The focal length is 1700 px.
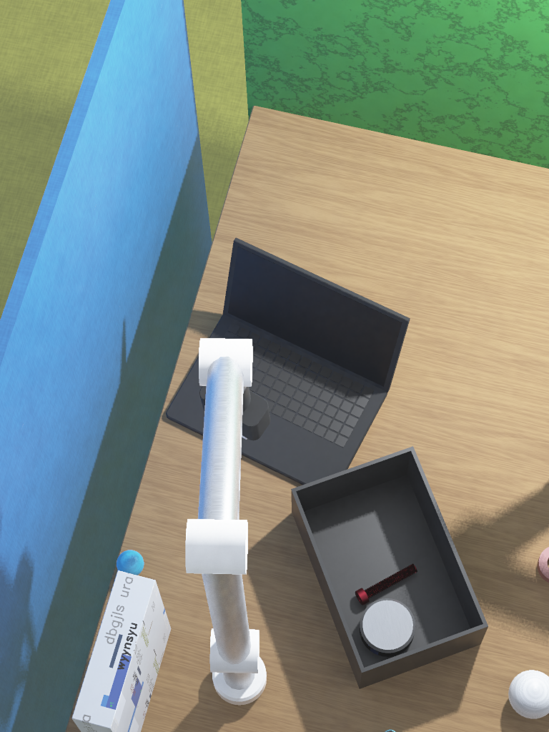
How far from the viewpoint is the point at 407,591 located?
2.647m

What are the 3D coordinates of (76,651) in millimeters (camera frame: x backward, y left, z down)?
(-3139, 367, 528)

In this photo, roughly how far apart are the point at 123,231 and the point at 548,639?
92.6 centimetres

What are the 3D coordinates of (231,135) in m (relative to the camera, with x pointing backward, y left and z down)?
(-3.751, 0.095, -0.509)

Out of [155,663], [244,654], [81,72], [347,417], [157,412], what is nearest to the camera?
[244,654]

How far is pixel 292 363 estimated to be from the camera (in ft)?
9.133

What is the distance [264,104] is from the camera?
2.969m

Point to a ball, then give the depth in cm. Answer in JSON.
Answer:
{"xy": [130, 562], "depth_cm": 263.2}

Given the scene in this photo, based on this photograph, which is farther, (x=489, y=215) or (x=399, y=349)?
(x=489, y=215)

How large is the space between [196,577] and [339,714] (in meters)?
0.307

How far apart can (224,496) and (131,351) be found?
1.061m

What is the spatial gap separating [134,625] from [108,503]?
2.608 feet

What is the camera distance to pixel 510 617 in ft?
8.635

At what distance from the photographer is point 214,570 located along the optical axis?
6.309 feet

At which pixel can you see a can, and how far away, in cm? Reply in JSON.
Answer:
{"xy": [387, 627], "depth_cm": 259.1}

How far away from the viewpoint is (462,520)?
2692 millimetres

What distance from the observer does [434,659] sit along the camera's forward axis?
102.12 inches

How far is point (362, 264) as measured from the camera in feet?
9.393

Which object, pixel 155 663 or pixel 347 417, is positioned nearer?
pixel 155 663
